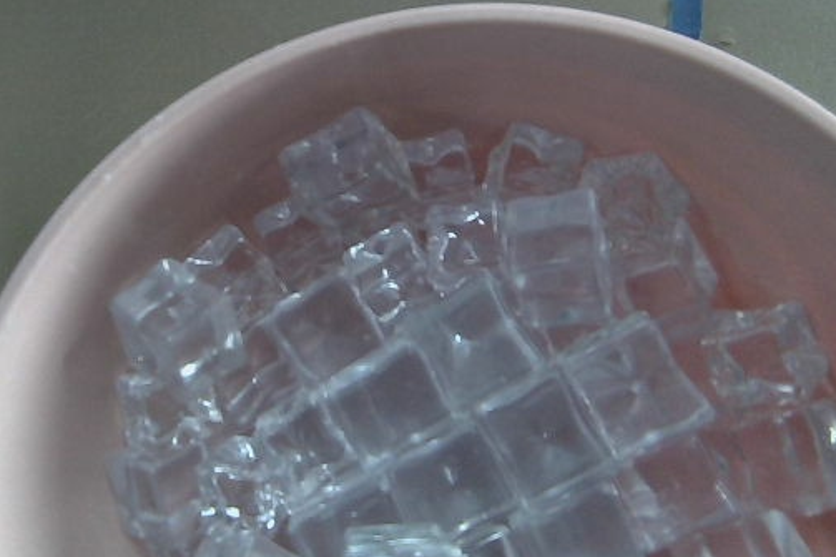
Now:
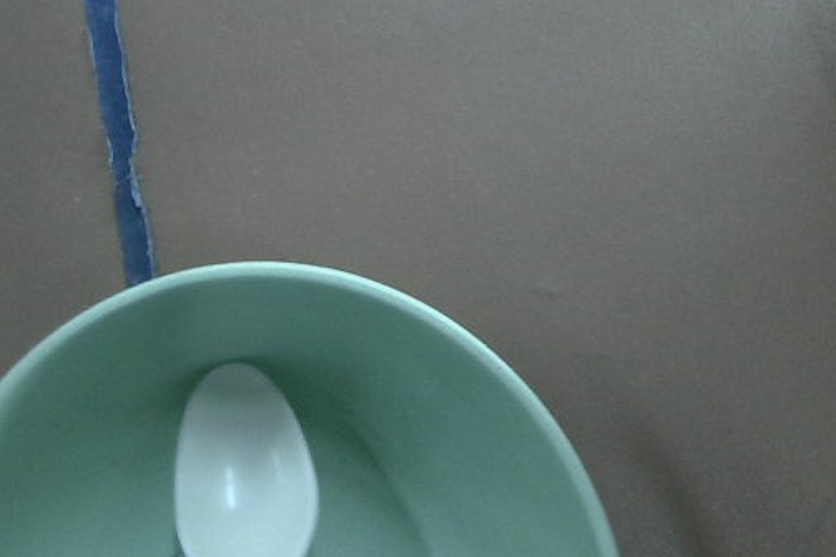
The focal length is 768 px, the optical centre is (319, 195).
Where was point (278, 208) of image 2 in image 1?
out of view
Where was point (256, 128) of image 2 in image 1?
out of view
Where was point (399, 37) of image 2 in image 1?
out of view
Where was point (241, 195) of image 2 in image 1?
out of view
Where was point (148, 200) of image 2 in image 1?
out of view
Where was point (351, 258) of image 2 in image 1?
out of view
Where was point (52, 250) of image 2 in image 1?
out of view
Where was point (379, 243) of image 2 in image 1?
out of view
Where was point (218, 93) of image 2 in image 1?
out of view
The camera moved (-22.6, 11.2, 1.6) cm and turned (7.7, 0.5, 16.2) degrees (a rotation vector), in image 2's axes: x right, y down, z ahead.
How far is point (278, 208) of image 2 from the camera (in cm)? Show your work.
In image 1: out of view, so can't triangulate
Depth ≈ 22.9 cm
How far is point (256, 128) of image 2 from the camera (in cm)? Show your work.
In image 1: out of view, so can't triangulate
Depth ≈ 23.4 cm
